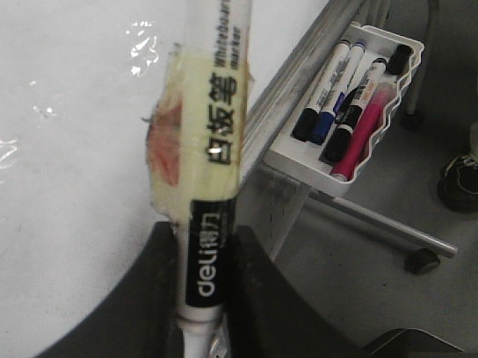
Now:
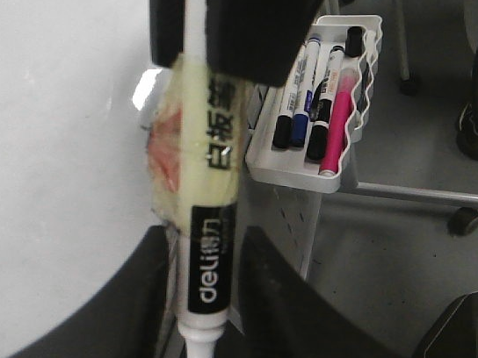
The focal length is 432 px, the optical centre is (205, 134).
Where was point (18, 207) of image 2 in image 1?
[80, 111]
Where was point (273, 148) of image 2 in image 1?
[292, 137]
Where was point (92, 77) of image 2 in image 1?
[179, 5]
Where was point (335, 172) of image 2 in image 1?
[347, 178]
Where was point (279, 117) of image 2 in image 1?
[306, 109]
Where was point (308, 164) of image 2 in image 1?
[322, 163]
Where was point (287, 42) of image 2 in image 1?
moved
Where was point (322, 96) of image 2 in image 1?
[353, 102]
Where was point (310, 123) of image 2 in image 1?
[334, 124]
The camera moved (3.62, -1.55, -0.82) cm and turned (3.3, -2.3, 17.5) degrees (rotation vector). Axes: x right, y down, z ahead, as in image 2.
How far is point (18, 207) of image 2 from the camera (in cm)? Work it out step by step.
Same point in image 1: (80, 111)
Lens distortion: small
Corrected for the turn = (80, 111) rotated by (-3.3, 2.3, -17.5) degrees = (101, 171)
Disparity in x = 101 − 18 = 83 px
Pixels from centre = 101 − 205 = -104 px
Depth = (focal length × move right − pixels from centre × move ahead) / disparity = (432 × 3.62 − (-104) × (-0.82)) / 83 = (1563.84 − 85.28) / 83 = 1478.56 / 83 = 17.8 cm
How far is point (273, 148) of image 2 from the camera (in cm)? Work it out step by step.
Same point in image 1: (292, 137)
Lens distortion: small
Corrected for the turn = (292, 137) rotated by (-3.3, 2.3, -17.5) degrees = (311, 132)
Disparity in x = 311 − 273 = 38 px
Pixels from centre = 311 − 205 = 106 px
Depth = (focal length × move right − pixels from centre × move ahead) / disparity = (432 × 3.62 − 106 × (-0.82)) / 38 = (1563.84 − (-86.92)) / 38 = 1650.76 / 38 = 43.4 cm
